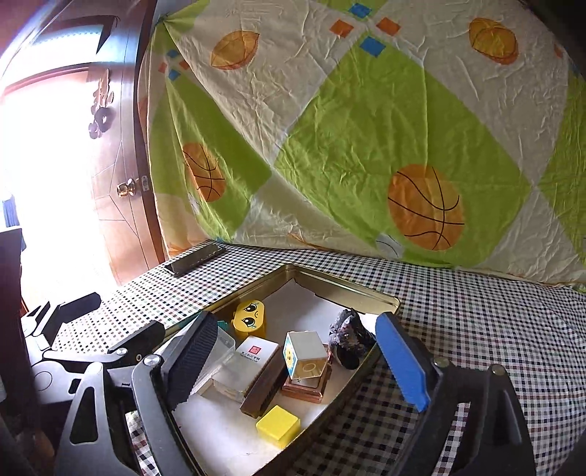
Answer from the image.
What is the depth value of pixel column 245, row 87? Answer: 15.0 inches
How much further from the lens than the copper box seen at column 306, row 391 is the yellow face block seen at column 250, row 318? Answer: 3.4 inches
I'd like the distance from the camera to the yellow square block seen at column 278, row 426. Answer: 5.5 inches
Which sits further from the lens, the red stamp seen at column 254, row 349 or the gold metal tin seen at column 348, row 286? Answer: the gold metal tin
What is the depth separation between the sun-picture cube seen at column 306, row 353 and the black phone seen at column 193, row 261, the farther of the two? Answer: 12.4 inches
